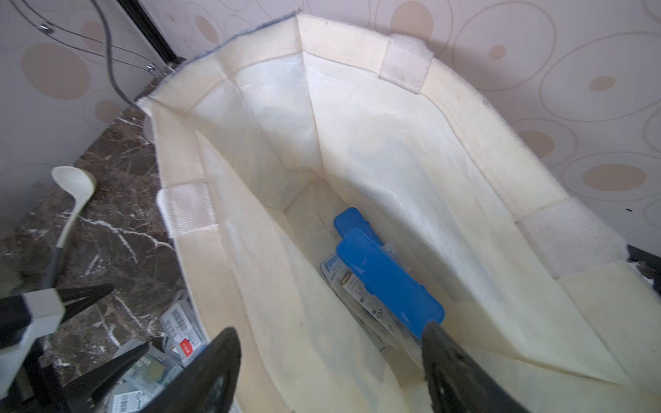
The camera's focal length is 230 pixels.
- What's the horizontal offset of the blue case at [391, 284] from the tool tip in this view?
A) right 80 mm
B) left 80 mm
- A) right 80 mm
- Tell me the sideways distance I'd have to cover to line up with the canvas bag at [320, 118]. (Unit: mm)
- Left 13 mm.
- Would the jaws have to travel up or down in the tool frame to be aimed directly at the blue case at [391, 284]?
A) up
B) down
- B) down
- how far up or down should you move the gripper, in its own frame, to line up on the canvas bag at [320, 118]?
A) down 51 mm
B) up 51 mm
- B) up 51 mm
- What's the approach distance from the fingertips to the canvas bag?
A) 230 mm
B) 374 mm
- A) 230 mm
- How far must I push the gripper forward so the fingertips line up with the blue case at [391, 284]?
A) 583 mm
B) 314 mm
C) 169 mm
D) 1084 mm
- C) 169 mm
